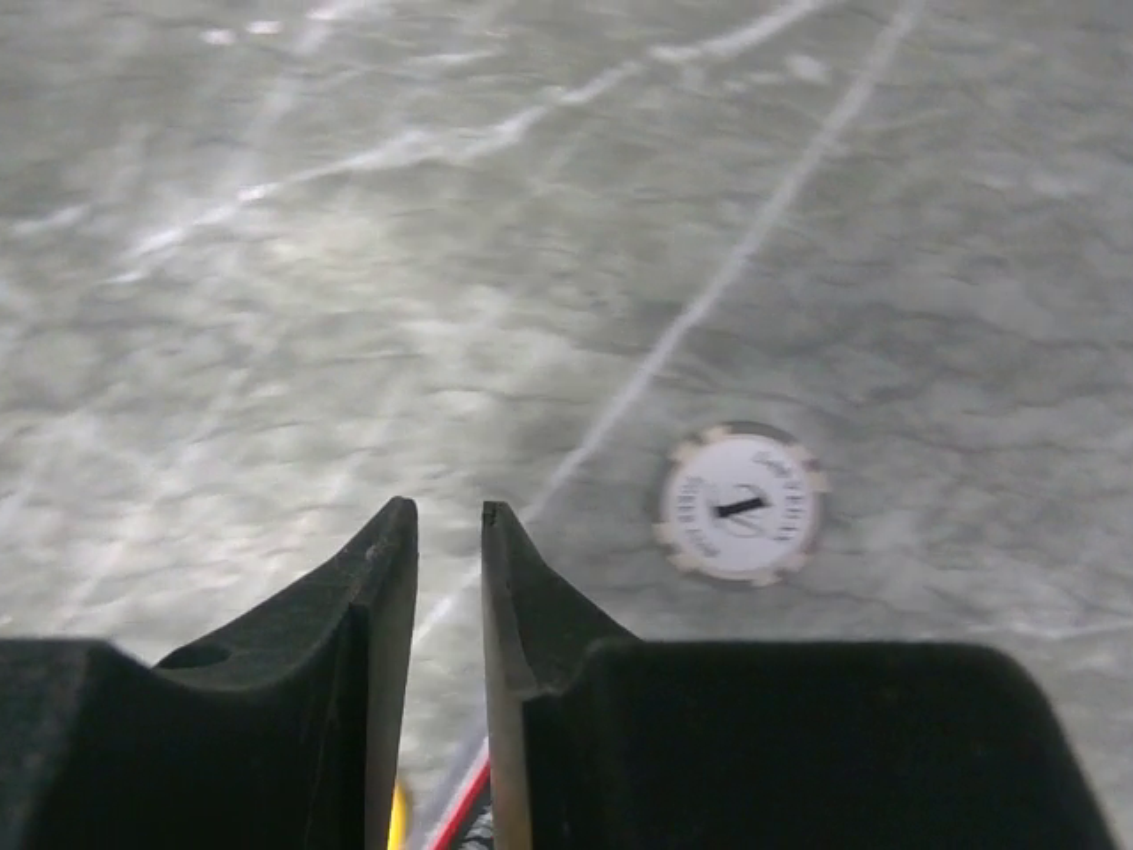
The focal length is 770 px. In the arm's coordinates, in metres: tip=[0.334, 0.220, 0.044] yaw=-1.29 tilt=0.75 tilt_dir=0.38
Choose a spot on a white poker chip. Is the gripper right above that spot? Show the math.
White poker chip: at (746, 482)
Going straight down, the gripper lands at: (467, 479)
Gap right in the picture ≈ 0.066 m
Gap up in the picture ≈ 0.000 m
Picture right, in the arm's axes = (cos(yaw), sin(yaw)) = (cos(-1.29), sin(-1.29)) = (0.277, -0.961)
Picture up, in the arm's axes = (-sin(yaw), cos(yaw)) = (0.961, 0.277)
Move = gap right × picture right + gap up × picture up = 0.066 × (0.277, -0.961) + 0.000 × (0.961, 0.277) = (0.018, -0.063) m
Goal = tip + move = (0.334, 0.220) + (0.018, -0.063) = (0.352, 0.157) m
Distance to move = √(0.018² + (-0.063)²) = 0.066 m
Lined up (within 0.02 m)? 0.066 ≥ 0.02, so no
